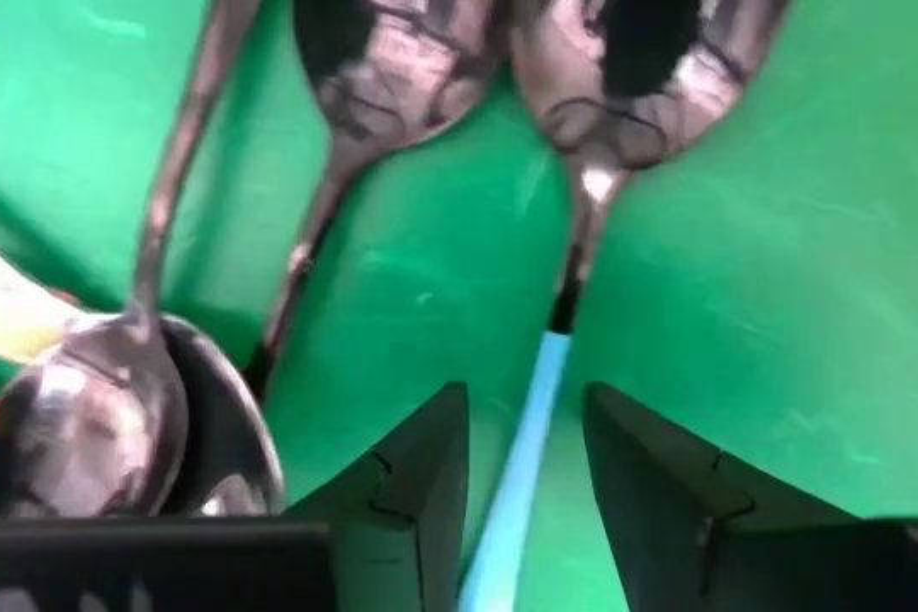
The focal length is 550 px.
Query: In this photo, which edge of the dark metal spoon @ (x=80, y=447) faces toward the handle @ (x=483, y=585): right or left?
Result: right
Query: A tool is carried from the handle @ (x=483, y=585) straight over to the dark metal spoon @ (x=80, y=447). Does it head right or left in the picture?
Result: left
